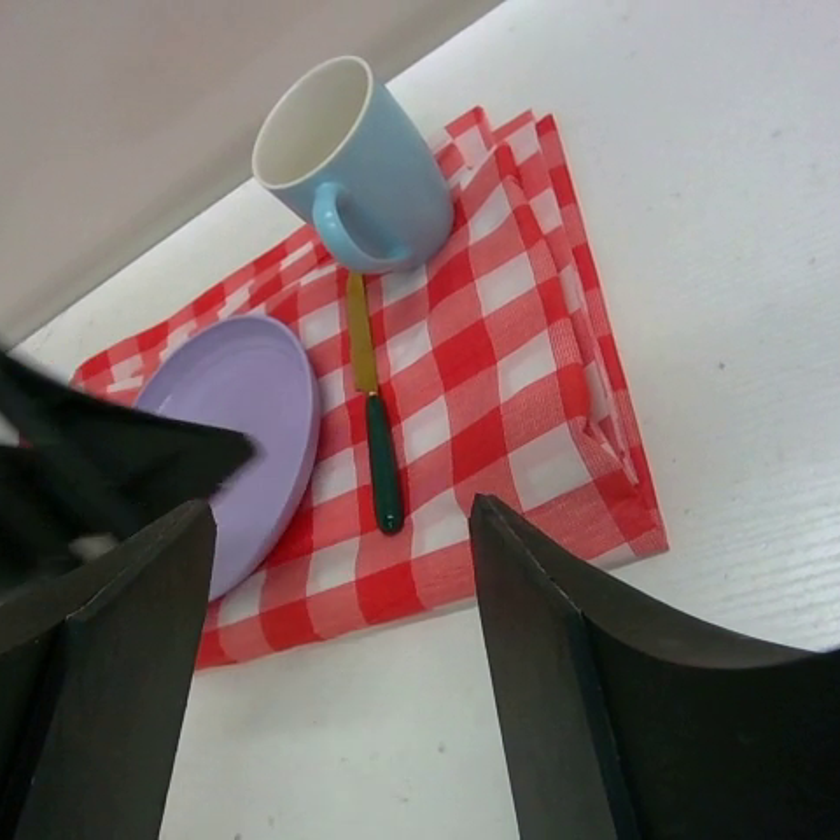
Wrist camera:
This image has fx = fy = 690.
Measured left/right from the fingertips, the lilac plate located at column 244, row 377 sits 7.6 cm left.
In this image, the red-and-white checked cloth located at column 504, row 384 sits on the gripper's right.
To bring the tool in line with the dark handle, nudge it right.
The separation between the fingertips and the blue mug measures 23.5 cm.
